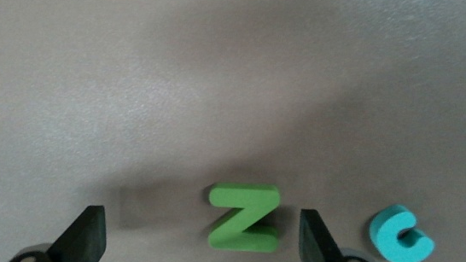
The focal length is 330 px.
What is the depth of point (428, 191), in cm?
15.2
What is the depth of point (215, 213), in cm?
15.7
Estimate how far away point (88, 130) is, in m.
0.15
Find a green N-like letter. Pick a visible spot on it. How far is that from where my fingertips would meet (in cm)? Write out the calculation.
Where the fingertips would meet: pixel (203, 225), depth ≈ 16.4 cm
Green N-like letter: pixel (235, 232), depth ≈ 15.0 cm
Forward = object depth - fingertip depth = 15.0 - 16.4 = -1.4 cm
Right of the fingertips ≈ 1.6 cm
Down from the fingertips ≈ -0.2 cm
Straight-line distance = sqrt(forward^2 + right^2 + down^2) = sqrt((-1.4)^2 + 1.6^2 + (-0.2)^2) = 2.1 cm
